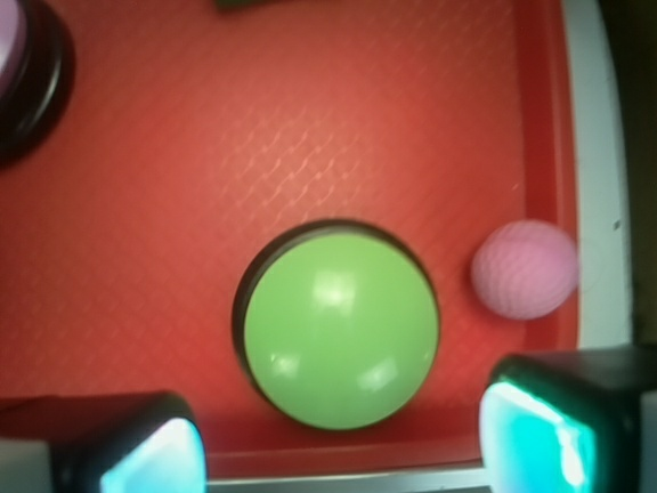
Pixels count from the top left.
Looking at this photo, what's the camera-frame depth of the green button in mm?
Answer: 136
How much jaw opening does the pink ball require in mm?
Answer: 42
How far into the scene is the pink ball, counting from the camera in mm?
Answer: 143
